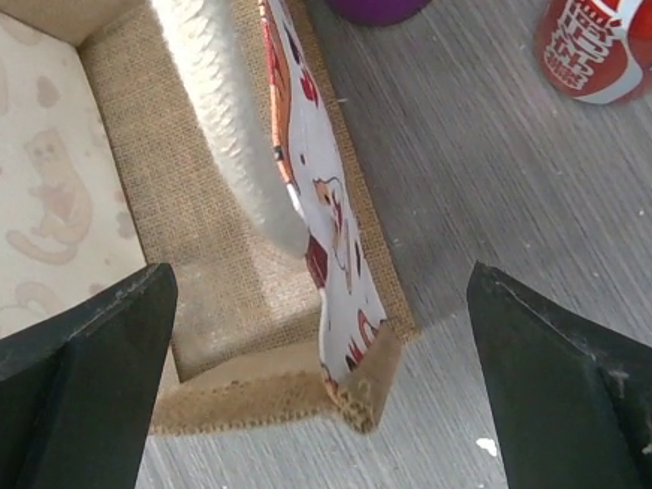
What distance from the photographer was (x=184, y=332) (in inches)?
12.42

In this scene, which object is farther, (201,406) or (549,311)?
(201,406)

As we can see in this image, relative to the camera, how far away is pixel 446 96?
285mm

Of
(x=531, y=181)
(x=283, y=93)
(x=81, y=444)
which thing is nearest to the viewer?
(x=81, y=444)

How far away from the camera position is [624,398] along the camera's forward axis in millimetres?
74

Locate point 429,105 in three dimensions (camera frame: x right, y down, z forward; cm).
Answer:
(5.1, -6.9, 28.7)

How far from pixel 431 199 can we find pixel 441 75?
0.062m

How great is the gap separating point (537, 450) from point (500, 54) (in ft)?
0.727

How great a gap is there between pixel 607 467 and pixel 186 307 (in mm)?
262

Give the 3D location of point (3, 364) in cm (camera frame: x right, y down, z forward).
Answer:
(-4.5, 1.7, 8.3)

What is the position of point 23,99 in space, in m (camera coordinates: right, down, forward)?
(-0.141, -0.068, 0.268)

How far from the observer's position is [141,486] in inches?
12.67

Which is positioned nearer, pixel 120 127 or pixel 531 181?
pixel 531 181

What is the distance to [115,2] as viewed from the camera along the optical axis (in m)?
0.302

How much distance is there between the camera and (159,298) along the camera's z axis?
13.6cm

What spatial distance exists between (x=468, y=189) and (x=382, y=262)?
0.055 meters

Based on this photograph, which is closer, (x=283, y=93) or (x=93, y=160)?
(x=283, y=93)

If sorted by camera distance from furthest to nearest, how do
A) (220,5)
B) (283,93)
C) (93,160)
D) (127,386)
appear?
(93,160)
(283,93)
(127,386)
(220,5)

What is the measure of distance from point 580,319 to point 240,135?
0.221ft

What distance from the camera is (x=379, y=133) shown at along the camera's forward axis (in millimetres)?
293

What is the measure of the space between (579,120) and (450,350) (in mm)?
125

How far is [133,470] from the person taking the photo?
4.81 inches

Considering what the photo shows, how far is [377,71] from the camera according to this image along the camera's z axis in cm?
29.2
